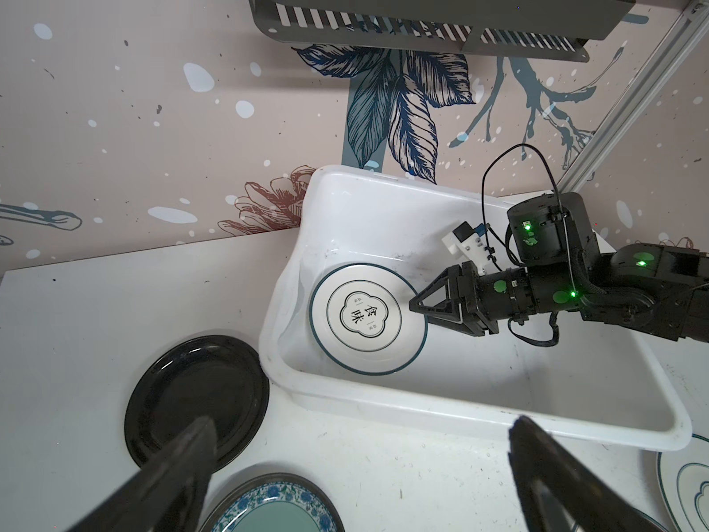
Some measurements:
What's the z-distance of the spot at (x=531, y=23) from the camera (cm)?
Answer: approx. 28.9 centimetres
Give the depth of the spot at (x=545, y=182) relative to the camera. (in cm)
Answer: approx. 77.8 centimetres
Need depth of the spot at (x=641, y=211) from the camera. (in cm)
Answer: approx. 66.4 centimetres
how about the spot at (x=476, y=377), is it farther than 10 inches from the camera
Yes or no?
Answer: yes
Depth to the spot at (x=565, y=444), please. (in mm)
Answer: approx. 399 millimetres
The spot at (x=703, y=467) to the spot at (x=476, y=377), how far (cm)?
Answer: approx. 32.6 centimetres
